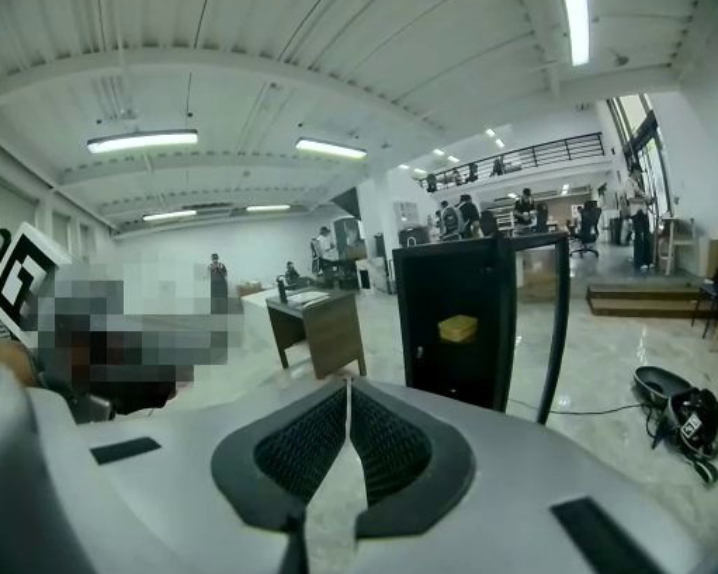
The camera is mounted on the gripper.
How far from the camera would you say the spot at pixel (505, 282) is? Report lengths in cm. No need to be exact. roughly 53 centimetres
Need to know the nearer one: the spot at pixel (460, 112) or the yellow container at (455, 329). the yellow container at (455, 329)
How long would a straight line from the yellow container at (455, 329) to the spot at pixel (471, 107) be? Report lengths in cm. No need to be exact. roughly 345 centimetres
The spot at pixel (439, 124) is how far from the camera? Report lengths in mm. roughly 2831 millimetres
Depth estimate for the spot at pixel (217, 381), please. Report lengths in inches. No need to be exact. roughly 75 inches
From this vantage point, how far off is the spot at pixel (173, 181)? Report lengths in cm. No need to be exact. roughly 284 centimetres
